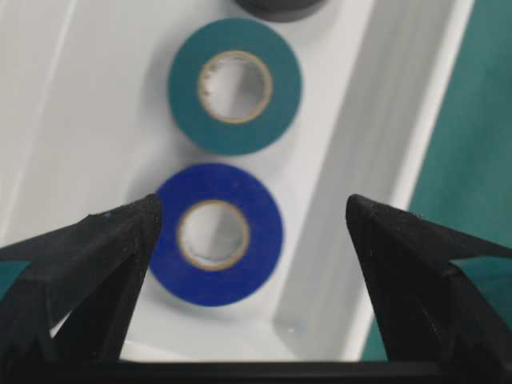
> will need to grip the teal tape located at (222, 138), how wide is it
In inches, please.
about 2.6in
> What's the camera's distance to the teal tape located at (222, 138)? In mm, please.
about 261mm
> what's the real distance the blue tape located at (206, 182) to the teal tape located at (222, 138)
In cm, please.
about 2.4cm
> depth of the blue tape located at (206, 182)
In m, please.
about 0.262m
